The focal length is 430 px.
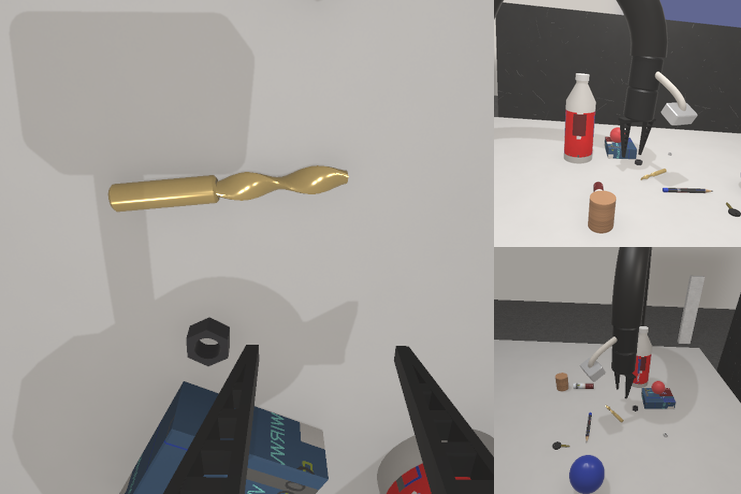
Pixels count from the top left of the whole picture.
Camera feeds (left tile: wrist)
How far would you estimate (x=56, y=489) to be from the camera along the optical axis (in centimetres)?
22.8

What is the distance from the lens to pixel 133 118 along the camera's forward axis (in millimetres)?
140

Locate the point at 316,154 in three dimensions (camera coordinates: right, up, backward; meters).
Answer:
(0.023, 0.030, -0.141)

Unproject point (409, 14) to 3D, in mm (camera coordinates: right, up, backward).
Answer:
(47, 67, -121)

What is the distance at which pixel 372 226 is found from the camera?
0.497ft

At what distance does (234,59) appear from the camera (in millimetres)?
130

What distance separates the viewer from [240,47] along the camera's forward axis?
0.129 m

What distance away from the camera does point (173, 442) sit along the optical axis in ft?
0.554

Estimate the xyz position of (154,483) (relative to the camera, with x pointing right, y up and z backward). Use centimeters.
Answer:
(-3.8, -9.8, -18.0)

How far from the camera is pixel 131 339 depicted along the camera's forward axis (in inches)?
7.12

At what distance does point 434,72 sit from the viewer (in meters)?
0.127

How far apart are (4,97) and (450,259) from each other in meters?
0.158

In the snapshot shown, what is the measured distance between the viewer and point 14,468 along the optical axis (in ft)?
0.726

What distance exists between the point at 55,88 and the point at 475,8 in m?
0.126
